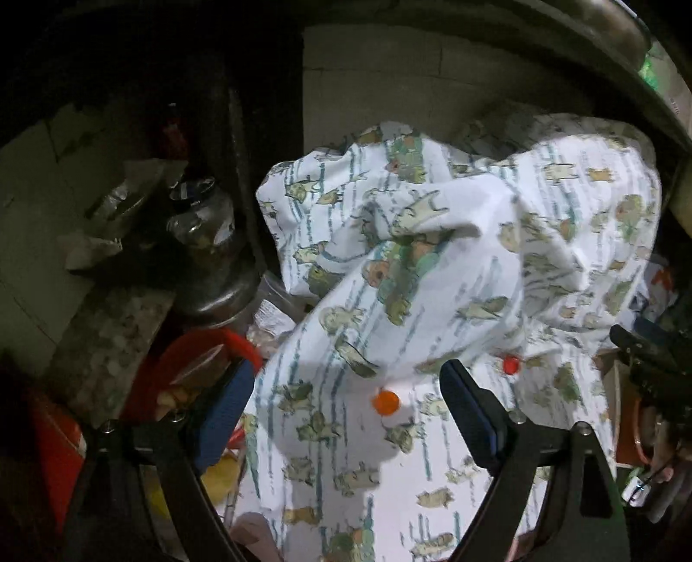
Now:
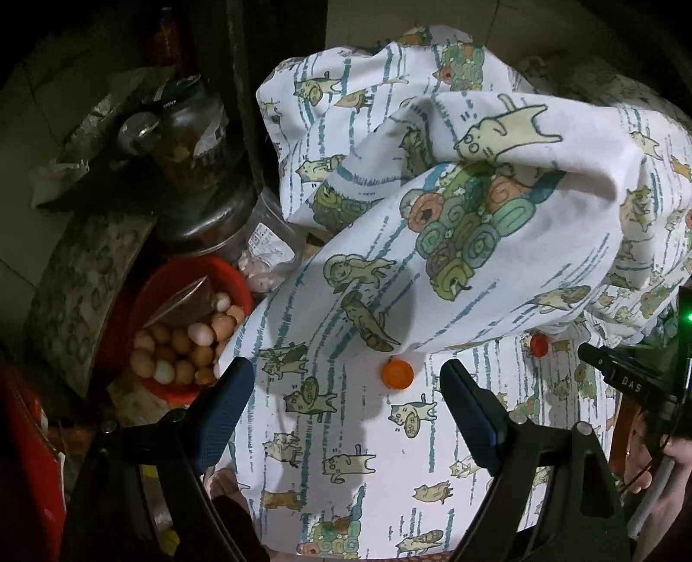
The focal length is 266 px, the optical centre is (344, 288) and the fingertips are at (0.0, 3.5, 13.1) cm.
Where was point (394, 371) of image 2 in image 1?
[384, 400]
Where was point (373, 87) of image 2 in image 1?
[342, 186]
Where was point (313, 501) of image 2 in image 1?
[328, 515]
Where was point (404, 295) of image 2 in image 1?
[374, 330]
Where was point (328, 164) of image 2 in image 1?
[316, 249]
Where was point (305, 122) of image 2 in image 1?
[296, 217]
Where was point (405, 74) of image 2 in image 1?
[365, 170]
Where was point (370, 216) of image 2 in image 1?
[344, 281]
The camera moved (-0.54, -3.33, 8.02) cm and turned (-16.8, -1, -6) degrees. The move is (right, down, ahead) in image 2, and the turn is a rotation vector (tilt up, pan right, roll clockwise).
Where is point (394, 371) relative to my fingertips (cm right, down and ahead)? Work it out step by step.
Match in image 1: (384, 400)
Lens distortion: too large to triangulate
Depth ≈ 25.6 cm
Right of the camera ≈ 5.1 cm
Down from the camera ≈ 8.3 cm
Offset = (right, down, depth) - fingertips = (5.1, 8.3, 25.6) - (0.0, 3.5, 13.1) = (5.1, 4.8, 12.5) cm
Is that point where the fingertips would close? no
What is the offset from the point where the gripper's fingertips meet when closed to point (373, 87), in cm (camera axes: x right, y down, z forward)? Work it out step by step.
Match in image 1: (342, 186)
Lens distortion: too large to triangulate
Depth ≈ 19.5 cm
Right of the camera ≈ 2.7 cm
Down from the camera ≈ -18.7 cm
Offset = (right, down, depth) - fingertips = (2.7, -18.7, 19.5) - (0.0, 3.5, 13.1) = (2.7, -22.2, 6.4) cm
Is that point where the fingertips would close? no
